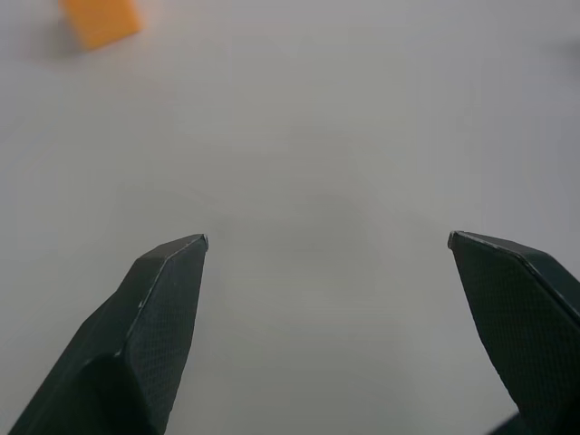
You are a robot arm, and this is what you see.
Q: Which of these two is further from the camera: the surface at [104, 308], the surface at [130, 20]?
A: Farther: the surface at [130, 20]
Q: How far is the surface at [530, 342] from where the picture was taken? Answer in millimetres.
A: Approximately 66 mm.
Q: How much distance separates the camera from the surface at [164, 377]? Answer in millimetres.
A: Somewhere near 67 mm.
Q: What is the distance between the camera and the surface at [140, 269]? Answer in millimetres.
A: 70 mm from the camera.
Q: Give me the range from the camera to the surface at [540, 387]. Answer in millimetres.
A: Close to 64 mm.
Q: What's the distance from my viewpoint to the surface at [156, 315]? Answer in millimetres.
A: It's roughly 65 mm from the lens.
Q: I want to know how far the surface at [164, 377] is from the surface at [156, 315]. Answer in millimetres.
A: About 12 mm.
